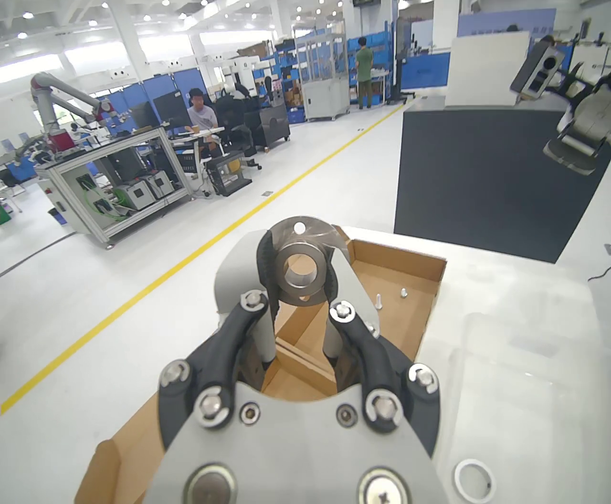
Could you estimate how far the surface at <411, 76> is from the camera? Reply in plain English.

In camera coordinates, the surface at <411, 76> has a depth of 5.44 m.

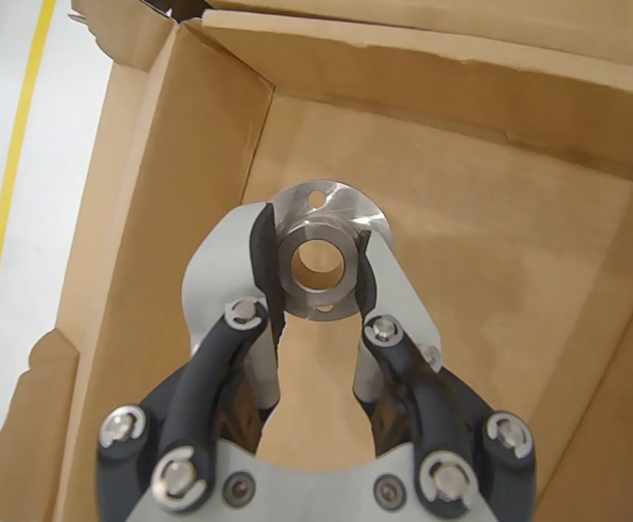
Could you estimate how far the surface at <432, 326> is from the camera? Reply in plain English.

In camera coordinates, the surface at <432, 326> has a depth of 0.09 m.

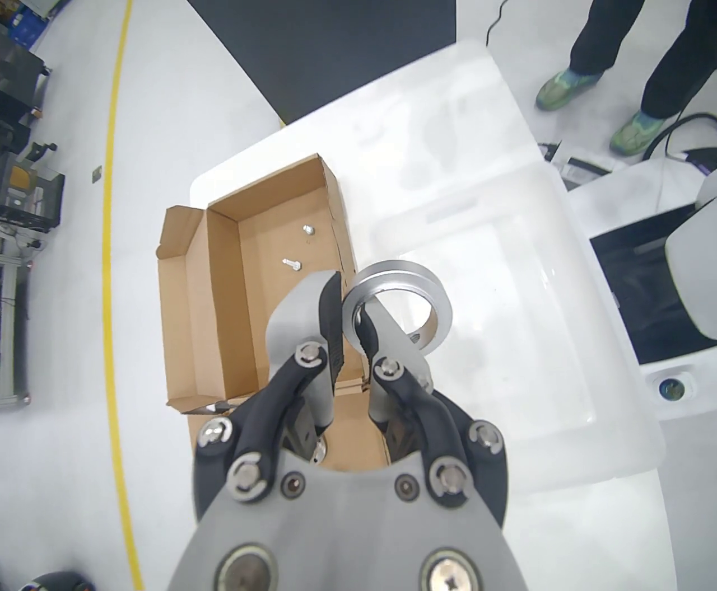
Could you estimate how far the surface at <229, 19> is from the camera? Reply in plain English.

In camera coordinates, the surface at <229, 19> has a depth of 0.73 m.

